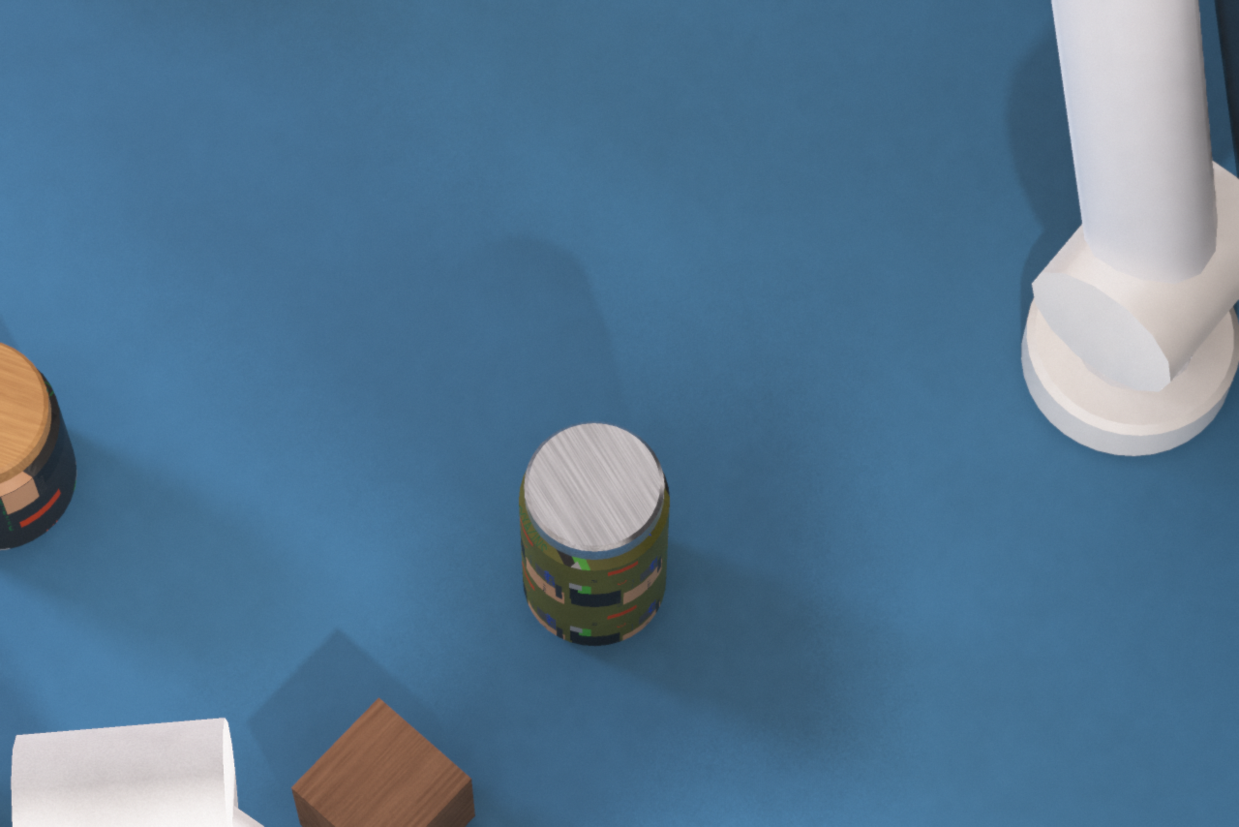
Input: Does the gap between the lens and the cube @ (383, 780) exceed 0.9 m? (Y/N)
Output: Y
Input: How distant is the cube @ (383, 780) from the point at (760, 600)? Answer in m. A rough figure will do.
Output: ~0.2 m
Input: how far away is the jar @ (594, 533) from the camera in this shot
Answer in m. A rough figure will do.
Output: Looks like 1.8 m.
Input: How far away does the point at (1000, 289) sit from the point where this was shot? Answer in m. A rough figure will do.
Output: Around 2.0 m.
